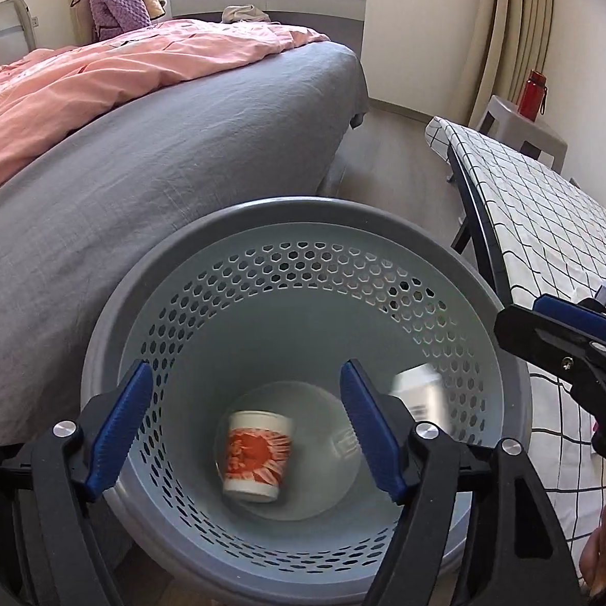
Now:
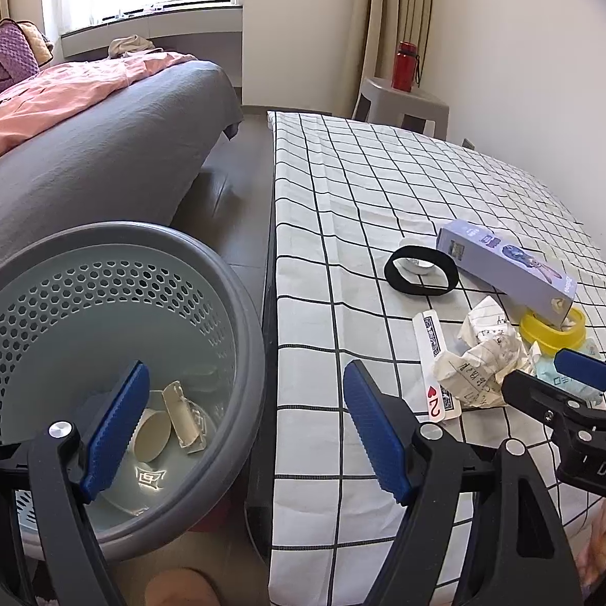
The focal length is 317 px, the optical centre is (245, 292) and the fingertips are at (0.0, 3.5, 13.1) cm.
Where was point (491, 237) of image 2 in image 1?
out of view
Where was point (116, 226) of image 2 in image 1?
[346, 205]
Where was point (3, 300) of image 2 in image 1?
[195, 265]
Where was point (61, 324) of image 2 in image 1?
[244, 303]
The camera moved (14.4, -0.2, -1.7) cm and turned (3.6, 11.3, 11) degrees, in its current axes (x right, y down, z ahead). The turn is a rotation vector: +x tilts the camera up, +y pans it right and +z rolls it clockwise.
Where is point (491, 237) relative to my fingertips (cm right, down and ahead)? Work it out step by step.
In image 1: out of view, so can't triangulate
Estimated depth ~ 23.2 cm
Right of the camera ~ 23.4 cm
Down from the camera ~ -5.2 cm
From the fingertips = (right, down, depth) - fingertips = (23.4, -5.2, 23.2) - (0.0, 3.5, 13.1) = (23.4, -8.7, 10.1) cm
Would the fingertips close on that exact spot? no
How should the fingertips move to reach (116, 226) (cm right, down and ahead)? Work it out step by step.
In image 1: (346, 205)
Lens distortion: too large to triangulate
Estimated depth ~ 25.7 cm
Right of the camera ~ -11.4 cm
Down from the camera ~ -5.7 cm
From the fingertips = (right, down, depth) - fingertips = (-11.4, -5.7, 25.7) - (0.0, 3.5, 13.1) = (-11.4, -9.2, 12.6) cm
Would the fingertips close on that exact spot? no
